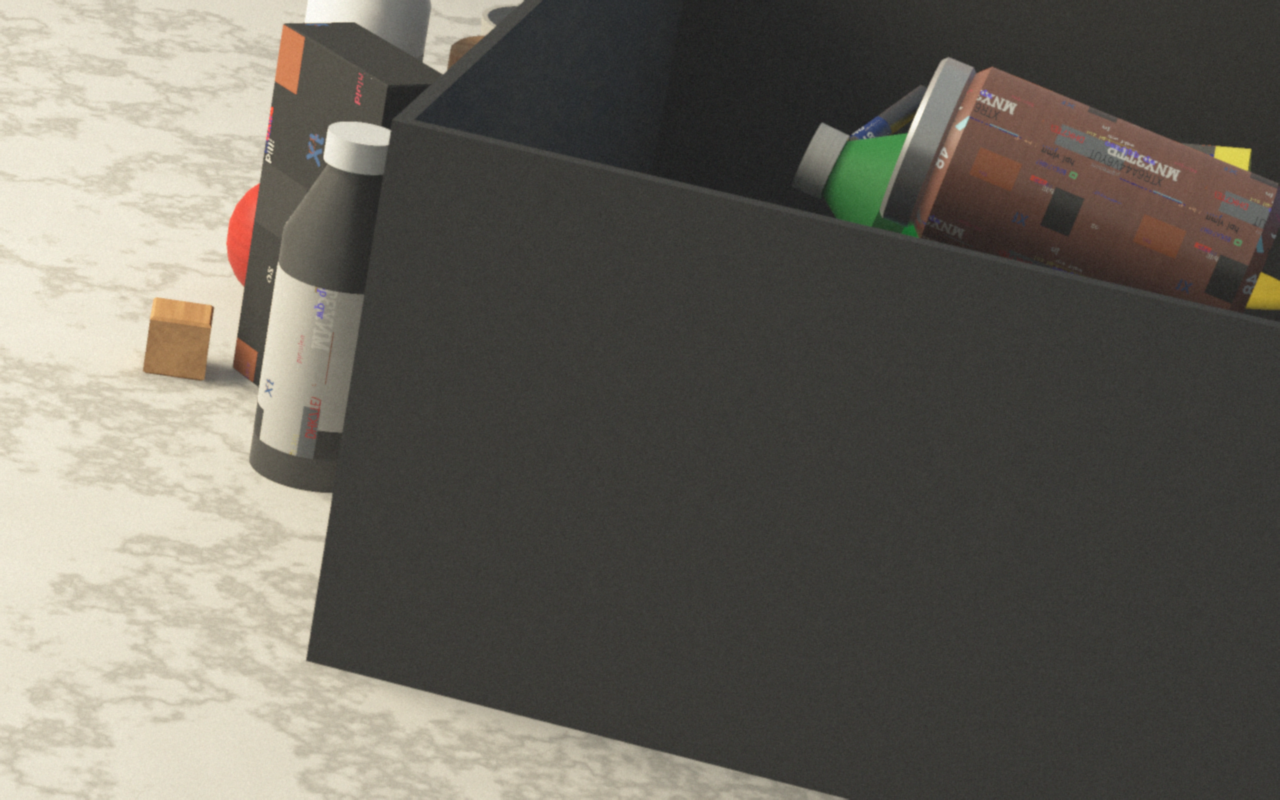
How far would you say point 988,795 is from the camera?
1.395 m

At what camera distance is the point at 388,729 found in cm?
139.4

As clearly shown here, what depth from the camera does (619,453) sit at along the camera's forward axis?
54.41 inches

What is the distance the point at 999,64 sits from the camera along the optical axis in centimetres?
191.5

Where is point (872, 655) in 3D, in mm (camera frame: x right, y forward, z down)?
(86, 1387, 95)

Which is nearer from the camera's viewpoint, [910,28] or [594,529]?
[594,529]

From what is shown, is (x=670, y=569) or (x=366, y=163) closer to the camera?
(x=670, y=569)

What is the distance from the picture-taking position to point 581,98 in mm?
1706

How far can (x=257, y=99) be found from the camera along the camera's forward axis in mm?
2108

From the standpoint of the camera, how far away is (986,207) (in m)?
1.495

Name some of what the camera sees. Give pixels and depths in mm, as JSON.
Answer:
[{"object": "jar", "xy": [1078, 191], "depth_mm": 1488}, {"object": "battery", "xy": [893, 117], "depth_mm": 1678}]

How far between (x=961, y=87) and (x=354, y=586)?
321mm

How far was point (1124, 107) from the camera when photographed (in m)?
1.908

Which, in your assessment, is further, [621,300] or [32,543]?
[32,543]

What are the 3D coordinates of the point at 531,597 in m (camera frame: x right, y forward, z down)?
(-0.041, 1.408, 0.075)

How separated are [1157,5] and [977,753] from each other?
0.614 metres

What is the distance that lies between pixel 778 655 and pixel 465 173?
21.5 cm

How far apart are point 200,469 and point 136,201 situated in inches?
13.62
